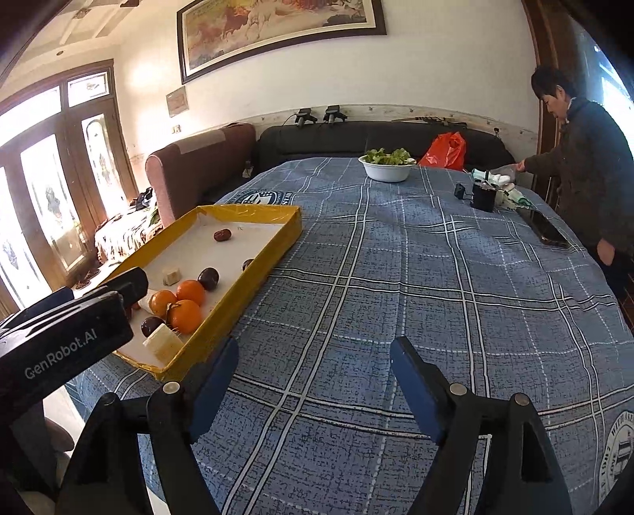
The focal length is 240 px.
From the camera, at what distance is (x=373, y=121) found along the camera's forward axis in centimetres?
147.7

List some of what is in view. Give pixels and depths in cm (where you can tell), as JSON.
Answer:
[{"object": "red bag", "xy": [445, 152], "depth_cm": 93.0}, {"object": "blue plaid cloth", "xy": [396, 258], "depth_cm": 31.4}, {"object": "person", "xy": [583, 158]}, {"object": "phone", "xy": [546, 229]}]

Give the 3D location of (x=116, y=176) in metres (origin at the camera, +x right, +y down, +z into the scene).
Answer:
(-2.588, -1.277, 2.217)

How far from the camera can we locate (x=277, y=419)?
15.9cm

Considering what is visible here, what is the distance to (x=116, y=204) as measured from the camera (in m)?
2.333

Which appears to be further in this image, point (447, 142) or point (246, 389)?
point (447, 142)

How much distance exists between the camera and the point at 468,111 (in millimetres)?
1170

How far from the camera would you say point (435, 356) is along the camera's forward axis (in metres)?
0.190

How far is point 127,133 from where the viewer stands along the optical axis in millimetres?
2120

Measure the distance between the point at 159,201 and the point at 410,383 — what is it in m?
1.616

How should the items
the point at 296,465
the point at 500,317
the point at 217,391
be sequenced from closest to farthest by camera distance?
the point at 217,391 → the point at 296,465 → the point at 500,317

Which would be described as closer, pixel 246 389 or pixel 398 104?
pixel 246 389

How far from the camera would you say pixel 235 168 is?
5.364 ft

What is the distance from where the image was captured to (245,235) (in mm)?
398

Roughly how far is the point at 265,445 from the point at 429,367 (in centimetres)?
13.4

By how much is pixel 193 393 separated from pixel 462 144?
122.2 centimetres

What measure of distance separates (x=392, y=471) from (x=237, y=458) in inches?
4.23

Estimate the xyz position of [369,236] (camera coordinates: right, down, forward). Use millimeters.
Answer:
(87, -57, 365)
